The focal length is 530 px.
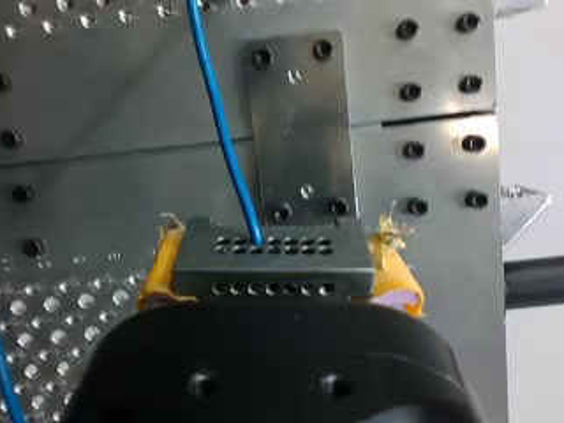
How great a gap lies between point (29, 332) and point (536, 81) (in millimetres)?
325

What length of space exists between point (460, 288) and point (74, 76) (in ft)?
0.780

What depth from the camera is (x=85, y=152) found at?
0.937ft

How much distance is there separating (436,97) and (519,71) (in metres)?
0.062

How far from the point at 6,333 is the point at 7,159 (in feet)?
0.335

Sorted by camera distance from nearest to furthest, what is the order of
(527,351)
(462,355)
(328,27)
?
1. (328,27)
2. (462,355)
3. (527,351)

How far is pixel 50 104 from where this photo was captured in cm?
28.1

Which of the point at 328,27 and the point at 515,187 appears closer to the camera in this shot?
the point at 328,27

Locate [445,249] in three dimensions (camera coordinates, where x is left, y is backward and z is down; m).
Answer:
(-0.089, -0.290, 0.021)

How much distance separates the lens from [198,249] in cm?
12.0

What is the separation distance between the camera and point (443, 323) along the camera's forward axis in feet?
0.976

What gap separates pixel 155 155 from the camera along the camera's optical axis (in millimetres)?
285

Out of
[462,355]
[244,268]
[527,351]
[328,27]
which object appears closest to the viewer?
[244,268]

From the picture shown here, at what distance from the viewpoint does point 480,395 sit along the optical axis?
30.4 centimetres

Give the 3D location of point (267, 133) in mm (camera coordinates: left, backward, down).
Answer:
(8, -279, -41)

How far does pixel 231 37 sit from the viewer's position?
273mm

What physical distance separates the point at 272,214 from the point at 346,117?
0.212ft

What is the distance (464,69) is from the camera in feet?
0.899

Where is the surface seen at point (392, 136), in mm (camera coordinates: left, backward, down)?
(-58, -281, -40)

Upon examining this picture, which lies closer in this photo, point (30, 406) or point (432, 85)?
point (432, 85)

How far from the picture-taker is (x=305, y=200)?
0.932 feet

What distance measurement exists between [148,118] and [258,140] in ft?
0.196

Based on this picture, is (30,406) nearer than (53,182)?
No
